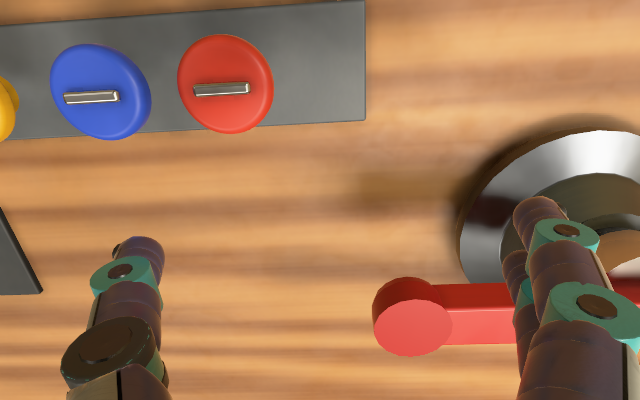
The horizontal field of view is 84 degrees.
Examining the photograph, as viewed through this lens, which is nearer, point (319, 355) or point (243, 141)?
point (243, 141)

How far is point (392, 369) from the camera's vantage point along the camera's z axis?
1.116 ft

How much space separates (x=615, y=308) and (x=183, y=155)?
0.244 metres

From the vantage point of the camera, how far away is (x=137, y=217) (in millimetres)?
273

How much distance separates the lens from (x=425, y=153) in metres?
0.244

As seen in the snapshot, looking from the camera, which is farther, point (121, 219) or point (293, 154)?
point (121, 219)

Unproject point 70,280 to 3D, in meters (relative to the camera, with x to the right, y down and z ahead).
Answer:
(-0.213, 0.069, 0.302)

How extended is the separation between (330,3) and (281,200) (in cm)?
13.3

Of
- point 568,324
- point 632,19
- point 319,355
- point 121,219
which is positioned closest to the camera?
point 568,324

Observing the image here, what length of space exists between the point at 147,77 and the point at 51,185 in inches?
4.72

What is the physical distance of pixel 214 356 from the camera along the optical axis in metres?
0.339

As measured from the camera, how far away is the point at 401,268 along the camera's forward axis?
0.287 m

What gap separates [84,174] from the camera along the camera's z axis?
258 millimetres

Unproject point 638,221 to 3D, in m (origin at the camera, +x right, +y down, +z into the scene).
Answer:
(0.186, 0.013, 0.206)

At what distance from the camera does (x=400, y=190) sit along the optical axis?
0.842 ft

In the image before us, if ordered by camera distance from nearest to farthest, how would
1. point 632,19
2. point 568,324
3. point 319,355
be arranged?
1. point 568,324
2. point 632,19
3. point 319,355

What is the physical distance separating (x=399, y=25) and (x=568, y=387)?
8.08 inches

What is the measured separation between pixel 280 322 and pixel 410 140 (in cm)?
19.5

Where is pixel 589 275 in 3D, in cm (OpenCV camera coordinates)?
(5.5, 1.5, 7.2)

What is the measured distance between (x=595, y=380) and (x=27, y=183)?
1.099ft

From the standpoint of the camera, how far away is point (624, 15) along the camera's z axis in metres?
0.204

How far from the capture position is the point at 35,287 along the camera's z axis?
30.1cm
